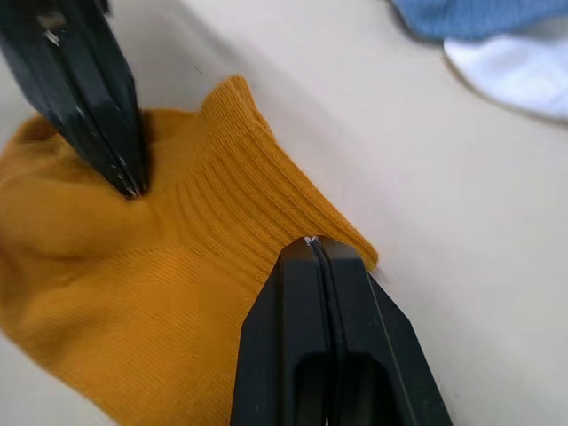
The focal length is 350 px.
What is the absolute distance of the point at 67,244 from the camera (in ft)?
0.33

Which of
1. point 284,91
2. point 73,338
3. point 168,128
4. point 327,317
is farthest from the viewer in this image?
point 284,91

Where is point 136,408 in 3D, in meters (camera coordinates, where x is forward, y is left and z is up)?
(0.085, 0.036, -0.049)

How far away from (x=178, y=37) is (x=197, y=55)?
1.8 centimetres

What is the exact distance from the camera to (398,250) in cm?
11.6

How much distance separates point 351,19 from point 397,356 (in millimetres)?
177

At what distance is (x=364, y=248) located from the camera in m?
0.11

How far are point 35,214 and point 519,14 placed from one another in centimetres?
21.3

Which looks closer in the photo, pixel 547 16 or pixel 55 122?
pixel 55 122

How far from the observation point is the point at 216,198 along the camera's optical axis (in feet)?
0.36

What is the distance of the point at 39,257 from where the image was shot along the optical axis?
0.332 feet

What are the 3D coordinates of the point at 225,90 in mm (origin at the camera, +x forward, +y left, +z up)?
(113, 19, 39)

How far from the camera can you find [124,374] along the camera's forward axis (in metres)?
0.09

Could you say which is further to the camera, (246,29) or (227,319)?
(246,29)

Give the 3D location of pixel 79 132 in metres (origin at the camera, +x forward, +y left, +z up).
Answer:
(0.105, 0.062, 0.024)

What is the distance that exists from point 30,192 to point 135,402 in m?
0.07

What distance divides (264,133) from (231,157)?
0.043ft

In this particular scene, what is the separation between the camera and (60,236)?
0.10 meters

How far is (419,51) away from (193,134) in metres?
0.12

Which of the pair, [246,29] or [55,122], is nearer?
[55,122]

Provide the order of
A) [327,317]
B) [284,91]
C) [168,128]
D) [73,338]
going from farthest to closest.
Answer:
[284,91], [168,128], [73,338], [327,317]

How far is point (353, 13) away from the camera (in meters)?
0.18

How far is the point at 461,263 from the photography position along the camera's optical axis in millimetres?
115
